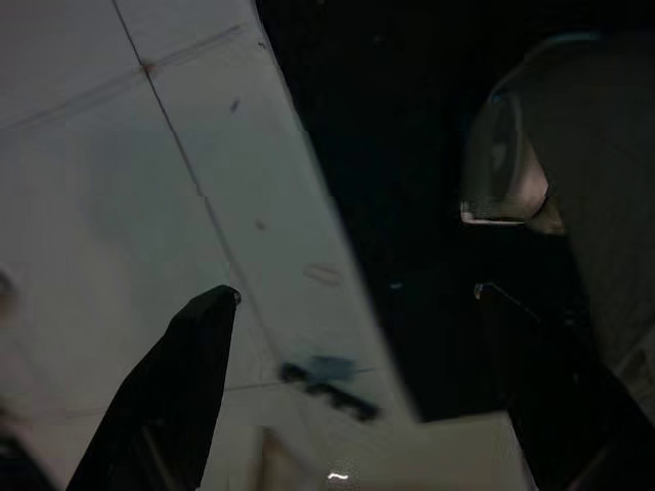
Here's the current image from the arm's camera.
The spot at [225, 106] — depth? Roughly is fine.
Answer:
Roughly 56 cm
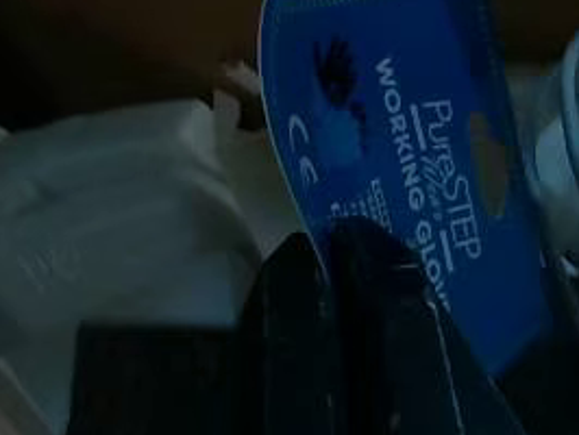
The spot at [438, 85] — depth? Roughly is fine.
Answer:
Roughly 14 cm
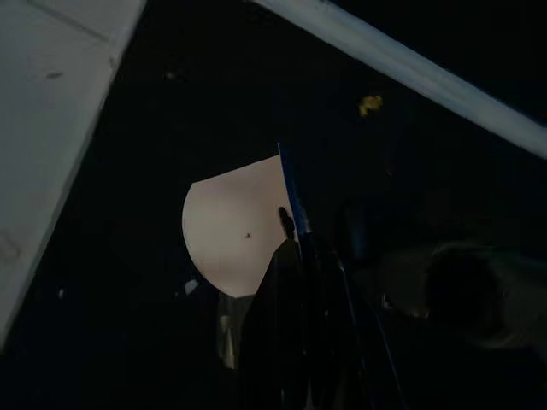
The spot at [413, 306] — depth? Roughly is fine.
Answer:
Roughly 31 cm
